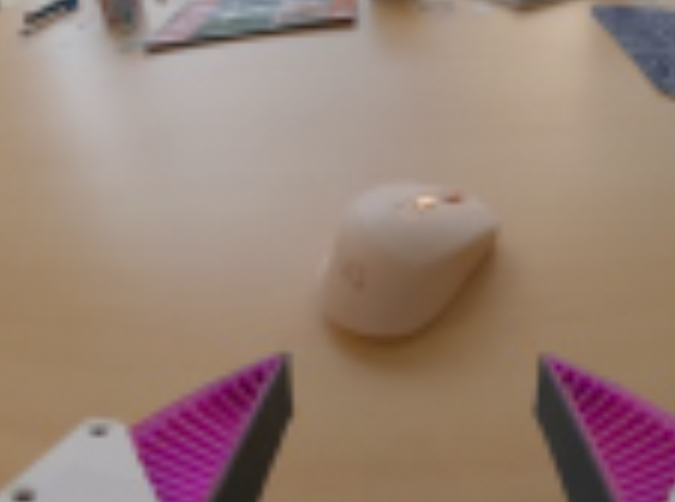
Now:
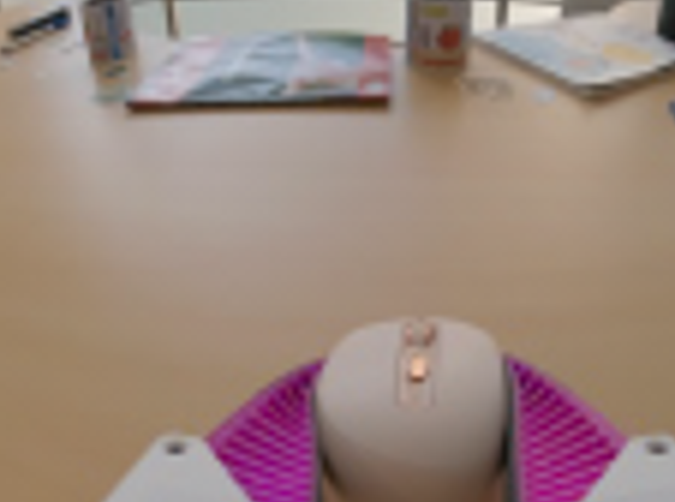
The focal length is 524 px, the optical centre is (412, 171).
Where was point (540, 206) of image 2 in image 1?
[469, 74]
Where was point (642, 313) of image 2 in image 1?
[543, 131]
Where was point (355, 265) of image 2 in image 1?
[326, 117]
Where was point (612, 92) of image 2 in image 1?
[540, 2]
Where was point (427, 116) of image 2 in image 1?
[387, 31]
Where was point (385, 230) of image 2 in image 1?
[349, 96]
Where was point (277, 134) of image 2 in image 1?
[267, 51]
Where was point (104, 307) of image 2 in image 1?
[141, 165]
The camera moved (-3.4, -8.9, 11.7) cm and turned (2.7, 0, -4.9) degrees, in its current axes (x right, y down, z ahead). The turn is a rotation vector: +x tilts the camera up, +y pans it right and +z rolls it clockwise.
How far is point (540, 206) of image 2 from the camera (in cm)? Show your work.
In image 1: (469, 74)
Lens distortion: small
Corrected for the turn = (469, 74) rotated by (-2.7, 0, 4.9) degrees = (476, 104)
Disparity in y = 104 − 206 = -102 px
Pixels from centre = 104 − 171 = -67 px
Depth = (focal length × move down − pixels from centre × move ahead) / disparity = (524 × (-8.9) − (-67) × 11.7) / (-102) = (-4663.6 − (-783.9)) / (-102) = -3879.7 / (-102) = 38.0 cm
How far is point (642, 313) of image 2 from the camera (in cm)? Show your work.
In image 1: (543, 131)
Lens distortion: too large to triangulate
Depth by eye ≈ 28.5 cm
